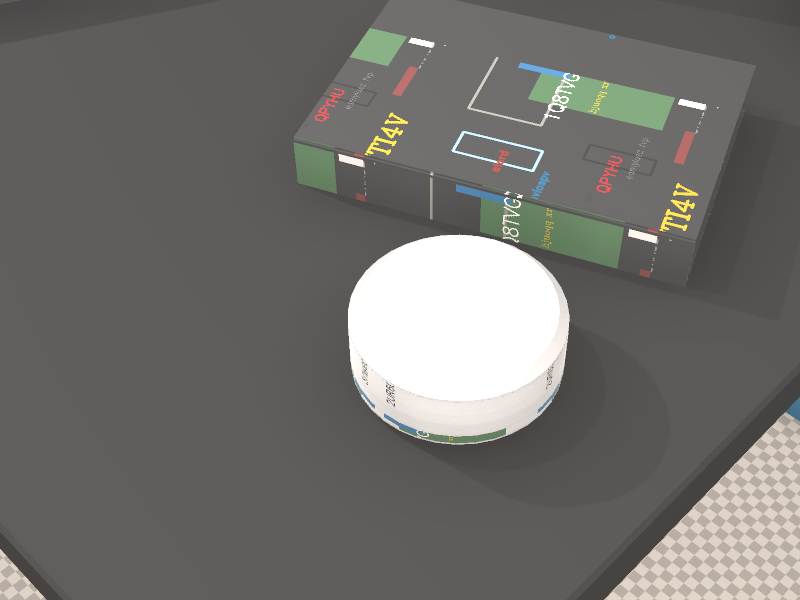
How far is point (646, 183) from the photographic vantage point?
1.737 feet

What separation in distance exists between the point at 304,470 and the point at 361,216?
0.452 ft

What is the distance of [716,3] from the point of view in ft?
2.18

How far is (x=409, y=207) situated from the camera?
0.56 metres

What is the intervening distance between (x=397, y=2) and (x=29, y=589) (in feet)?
2.95

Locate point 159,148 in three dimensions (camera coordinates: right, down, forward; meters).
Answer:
(-0.115, -0.072, 0.592)

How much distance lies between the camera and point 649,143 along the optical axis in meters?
0.55

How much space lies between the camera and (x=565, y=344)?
0.47m

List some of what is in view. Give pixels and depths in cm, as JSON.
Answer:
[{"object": "can", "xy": [458, 338], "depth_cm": 46.4}]

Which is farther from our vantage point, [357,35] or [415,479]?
[357,35]

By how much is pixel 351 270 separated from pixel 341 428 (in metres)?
0.08

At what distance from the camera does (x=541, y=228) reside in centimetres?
53.4

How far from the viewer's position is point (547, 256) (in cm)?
54.0

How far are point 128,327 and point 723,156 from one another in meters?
0.27

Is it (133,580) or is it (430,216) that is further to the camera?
(430,216)

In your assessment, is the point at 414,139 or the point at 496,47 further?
the point at 496,47

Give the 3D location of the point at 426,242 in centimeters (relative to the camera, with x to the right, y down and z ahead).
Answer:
(1.1, -2.3, 49.8)

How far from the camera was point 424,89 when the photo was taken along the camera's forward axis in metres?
0.57
